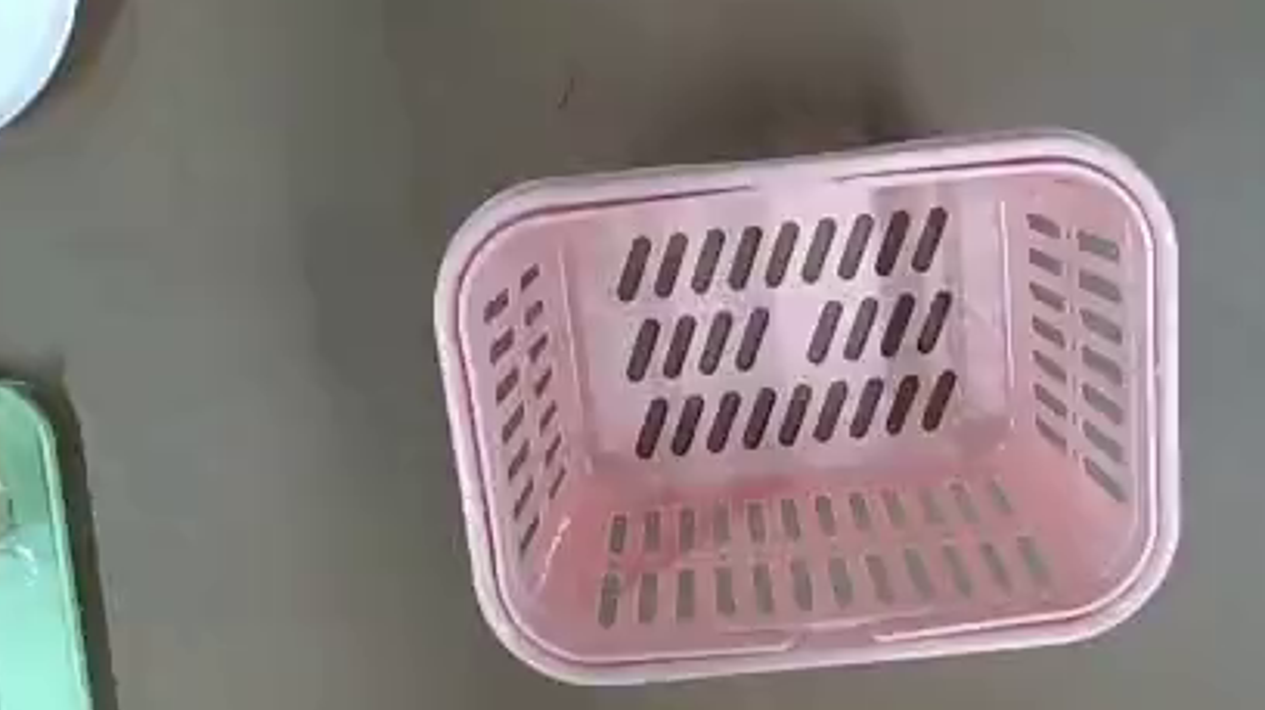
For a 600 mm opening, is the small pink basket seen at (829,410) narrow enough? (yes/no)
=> yes
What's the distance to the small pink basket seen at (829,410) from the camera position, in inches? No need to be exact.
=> 24 in
